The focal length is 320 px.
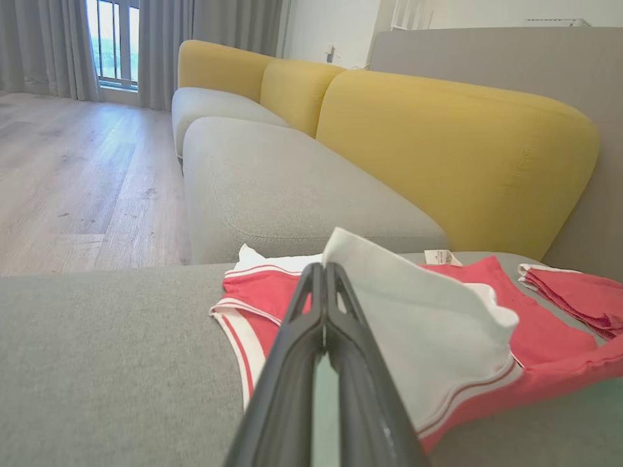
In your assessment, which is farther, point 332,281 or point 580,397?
point 580,397

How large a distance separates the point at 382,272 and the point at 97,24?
12.680 feet

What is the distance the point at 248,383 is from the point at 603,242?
3.061 ft

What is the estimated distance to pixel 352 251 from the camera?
0.108 m

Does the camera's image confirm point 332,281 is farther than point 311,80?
No

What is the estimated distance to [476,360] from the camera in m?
0.132

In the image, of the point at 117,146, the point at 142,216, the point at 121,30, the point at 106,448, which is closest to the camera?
the point at 106,448

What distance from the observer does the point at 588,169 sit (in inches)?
29.12

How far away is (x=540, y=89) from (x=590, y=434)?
0.992m

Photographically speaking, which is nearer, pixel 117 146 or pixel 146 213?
pixel 146 213

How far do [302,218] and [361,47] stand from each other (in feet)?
5.290

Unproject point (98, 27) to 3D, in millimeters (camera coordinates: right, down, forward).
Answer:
(-1914, -1859, 2885)

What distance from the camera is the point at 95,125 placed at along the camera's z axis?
2.243 m

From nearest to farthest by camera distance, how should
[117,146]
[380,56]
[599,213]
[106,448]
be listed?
[106,448], [599,213], [380,56], [117,146]

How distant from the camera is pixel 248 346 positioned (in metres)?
0.263

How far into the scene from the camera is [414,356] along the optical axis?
0.408 ft

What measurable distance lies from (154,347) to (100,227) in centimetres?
103.4

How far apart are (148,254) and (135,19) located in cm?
300.4

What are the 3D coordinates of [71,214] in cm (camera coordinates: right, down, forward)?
(-84.9, -6.8, 112.6)

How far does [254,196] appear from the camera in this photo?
0.654m

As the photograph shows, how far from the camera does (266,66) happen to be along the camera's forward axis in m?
2.488

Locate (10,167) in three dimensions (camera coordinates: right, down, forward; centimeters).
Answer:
(-132.0, -29.2, 138.5)

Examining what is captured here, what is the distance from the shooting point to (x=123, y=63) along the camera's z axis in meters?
3.073
